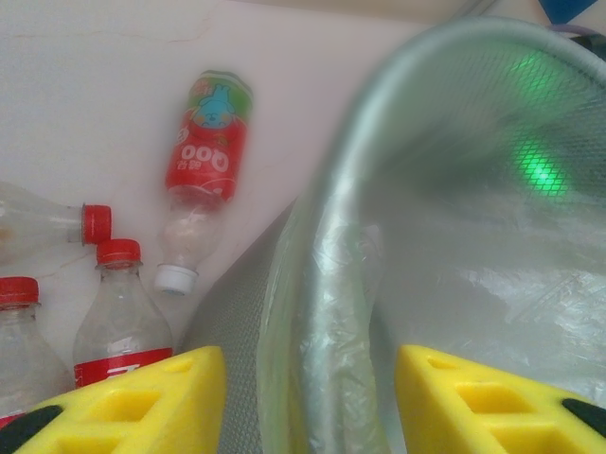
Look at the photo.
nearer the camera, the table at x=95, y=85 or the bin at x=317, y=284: the bin
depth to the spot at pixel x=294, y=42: 0.490 metres
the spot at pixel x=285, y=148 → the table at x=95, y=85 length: 0.196 metres
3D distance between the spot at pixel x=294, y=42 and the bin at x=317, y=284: 0.492 metres
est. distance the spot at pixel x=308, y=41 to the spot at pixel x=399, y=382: 0.505 metres
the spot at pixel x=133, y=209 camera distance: 0.323 metres
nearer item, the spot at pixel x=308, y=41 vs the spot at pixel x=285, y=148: the spot at pixel x=285, y=148
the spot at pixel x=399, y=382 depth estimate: 0.090 metres
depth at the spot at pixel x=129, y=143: 0.341 metres
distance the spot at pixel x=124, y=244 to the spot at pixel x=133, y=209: 0.059 metres
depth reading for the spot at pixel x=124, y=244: 0.274 metres
